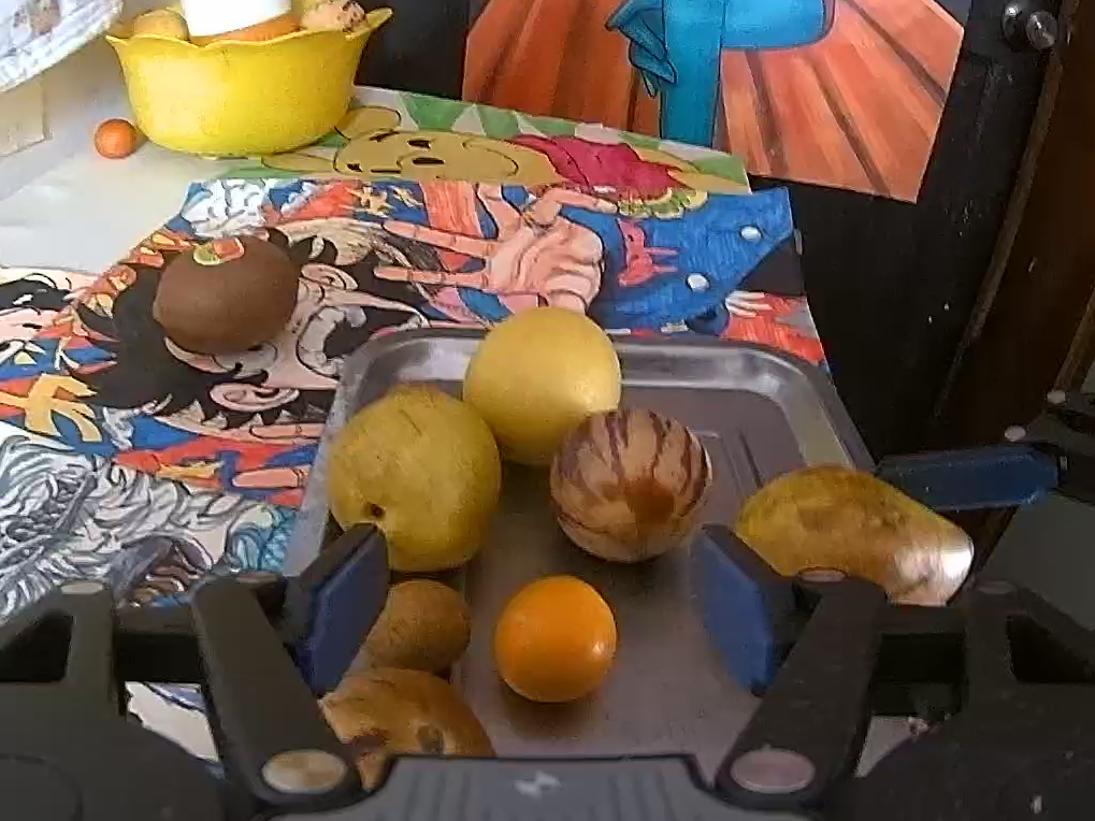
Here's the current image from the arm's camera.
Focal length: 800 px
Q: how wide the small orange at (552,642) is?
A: About 33 mm
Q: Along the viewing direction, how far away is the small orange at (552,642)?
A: About 199 mm
